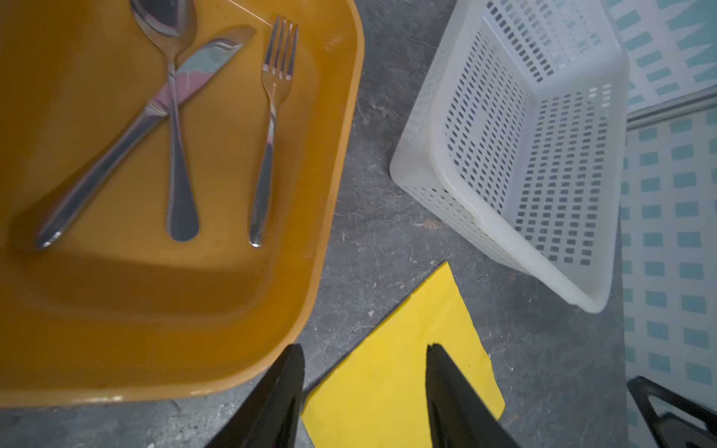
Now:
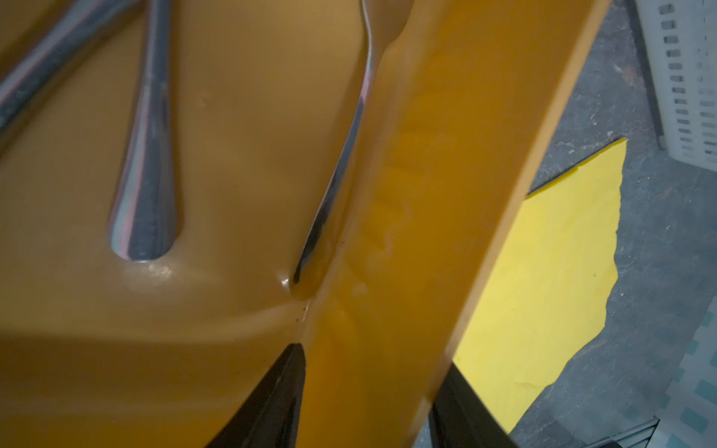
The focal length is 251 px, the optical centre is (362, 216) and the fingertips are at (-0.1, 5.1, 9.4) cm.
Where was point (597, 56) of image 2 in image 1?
[397, 225]
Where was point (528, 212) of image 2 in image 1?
[377, 341]
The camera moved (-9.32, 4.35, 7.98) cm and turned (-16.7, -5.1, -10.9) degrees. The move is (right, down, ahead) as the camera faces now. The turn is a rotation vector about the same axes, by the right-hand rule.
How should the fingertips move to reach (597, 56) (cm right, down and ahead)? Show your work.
Match in image 1: (397, 225)
Lens distortion: small
Corrected for the turn = (397, 225) rotated by (16.7, 5.1, 10.9) degrees = (426, 159)
Disparity in x = 426 − 597 = -171 px
Pixels from centre = 426 − 362 = 64 px
Depth = (focal length × move right − pixels from centre × move ahead) ÷ disparity = (251 × (-9.32) − 64 × 7.98) ÷ (-171) = (-2339.32 − 510.72) ÷ (-171) = -2850.04 ÷ (-171) = 16.7 cm
Right of the camera ≈ 15.7 cm
Down from the camera ≈ -10.0 cm
From the fingertips = (right, down, depth) − fingertips = (15.7, -10.0, 16.7) − (-0.1, 5.1, 9.4) = (15.8, -15.1, 7.3) cm
Between the fingers? no
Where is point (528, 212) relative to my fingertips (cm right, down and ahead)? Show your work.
Match in image 1: (377, 341)
Lens distortion: small
Corrected for the turn = (377, 341) rotated by (16.7, 5.1, 10.9) degrees = (382, 263)
Disparity in x = 382 − 528 = -146 px
Pixels from centre = 382 − 362 = 20 px
Depth = (focal length × move right − pixels from centre × move ahead) ÷ disparity = (251 × (-9.32) − 20 × 7.98) ÷ (-146) = (-2339.32 − 159.6) ÷ (-146) = -2498.92 ÷ (-146) = 17.1 cm
Right of the camera = (x − centre x) × depth ÷ focal length = (528 − 362) × 17.1 ÷ 251 = 11.3 cm
Down from the camera = (y − centre y) × depth ÷ focal length = (212 − 216) × 17.1 ÷ 251 = -0.3 cm
From the fingertips = (right, down, depth) − fingertips = (11.3, -0.3, 17.1) − (-0.1, 5.1, 9.4) = (11.4, -5.4, 7.7) cm
Between the fingers? no
